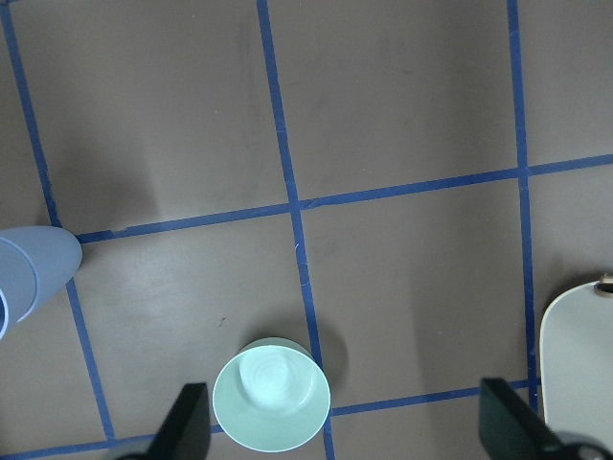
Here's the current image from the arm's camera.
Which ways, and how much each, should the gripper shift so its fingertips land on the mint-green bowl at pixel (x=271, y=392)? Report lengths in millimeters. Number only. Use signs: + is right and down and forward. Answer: -56, 155, 319
